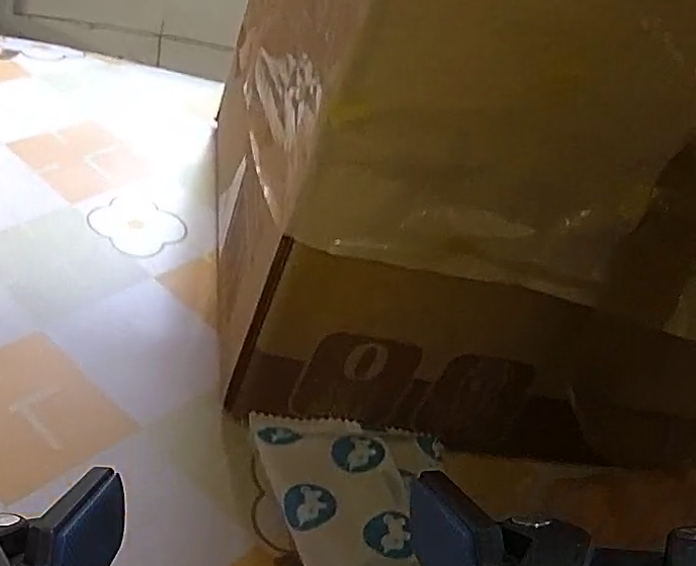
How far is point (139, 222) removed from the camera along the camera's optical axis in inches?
12.27

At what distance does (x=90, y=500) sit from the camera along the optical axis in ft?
0.370

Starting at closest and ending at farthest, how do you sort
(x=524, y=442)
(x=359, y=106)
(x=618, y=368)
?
(x=359, y=106)
(x=618, y=368)
(x=524, y=442)

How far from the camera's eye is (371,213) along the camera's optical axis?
0.196 m

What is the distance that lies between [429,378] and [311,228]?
7.4 centimetres

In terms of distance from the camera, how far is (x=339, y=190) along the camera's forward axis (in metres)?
0.191

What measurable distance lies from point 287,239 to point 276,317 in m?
0.028

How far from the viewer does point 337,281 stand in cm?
21.3

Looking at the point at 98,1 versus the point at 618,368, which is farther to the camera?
the point at 98,1

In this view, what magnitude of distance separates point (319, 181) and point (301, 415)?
9.3 centimetres

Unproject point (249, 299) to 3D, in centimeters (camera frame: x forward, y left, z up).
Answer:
(23.6, 3.1, -0.5)

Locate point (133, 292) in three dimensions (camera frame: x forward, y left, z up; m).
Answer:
(0.280, 0.082, -0.003)

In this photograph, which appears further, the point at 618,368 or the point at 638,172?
the point at 618,368

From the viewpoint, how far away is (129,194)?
0.324m

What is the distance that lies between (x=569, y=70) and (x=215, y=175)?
217 mm

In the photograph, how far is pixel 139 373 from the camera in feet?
0.830

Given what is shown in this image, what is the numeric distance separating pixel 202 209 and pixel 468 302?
0.508 feet

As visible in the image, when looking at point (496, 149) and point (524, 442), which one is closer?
point (496, 149)

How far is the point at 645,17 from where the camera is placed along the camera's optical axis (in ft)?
0.537

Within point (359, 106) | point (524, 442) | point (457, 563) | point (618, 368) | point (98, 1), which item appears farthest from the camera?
point (98, 1)

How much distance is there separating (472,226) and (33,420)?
0.147 m

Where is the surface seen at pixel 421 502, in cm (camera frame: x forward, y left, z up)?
(12.9, -1.3, -3.8)

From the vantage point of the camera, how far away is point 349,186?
7.50 inches
